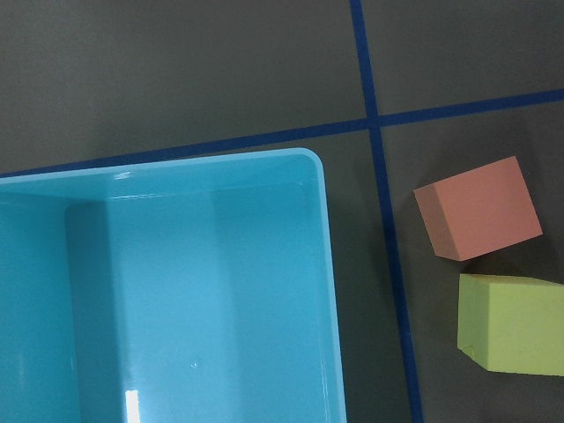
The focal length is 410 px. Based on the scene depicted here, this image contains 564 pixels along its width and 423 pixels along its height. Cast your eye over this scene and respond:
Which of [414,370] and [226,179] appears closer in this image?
[226,179]

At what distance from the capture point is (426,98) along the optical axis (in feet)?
1.180

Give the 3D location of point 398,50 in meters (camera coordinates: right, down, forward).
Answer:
(0.103, -0.144, 0.362)

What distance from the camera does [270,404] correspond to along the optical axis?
1.182 feet

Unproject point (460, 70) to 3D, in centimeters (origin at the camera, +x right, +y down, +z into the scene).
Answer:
(15.7, -12.6, 35.8)

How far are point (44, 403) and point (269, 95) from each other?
0.319 meters

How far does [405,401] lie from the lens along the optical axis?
356mm

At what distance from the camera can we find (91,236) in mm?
371

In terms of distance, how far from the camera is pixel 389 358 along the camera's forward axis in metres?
0.357

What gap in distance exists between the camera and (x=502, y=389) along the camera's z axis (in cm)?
35.2

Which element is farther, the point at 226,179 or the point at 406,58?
the point at 406,58

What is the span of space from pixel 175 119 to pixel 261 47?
0.101 metres

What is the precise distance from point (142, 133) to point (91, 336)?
18.9 centimetres

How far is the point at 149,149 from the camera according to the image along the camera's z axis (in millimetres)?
372

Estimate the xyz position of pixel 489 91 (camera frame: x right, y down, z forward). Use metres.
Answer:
(0.181, -0.107, 0.357)

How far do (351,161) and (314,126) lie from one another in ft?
0.149

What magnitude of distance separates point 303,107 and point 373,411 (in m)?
0.275

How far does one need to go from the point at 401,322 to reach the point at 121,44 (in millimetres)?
356

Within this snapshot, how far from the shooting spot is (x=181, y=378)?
36.4 cm

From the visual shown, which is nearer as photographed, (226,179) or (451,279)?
(226,179)

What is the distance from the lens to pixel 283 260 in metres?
0.362
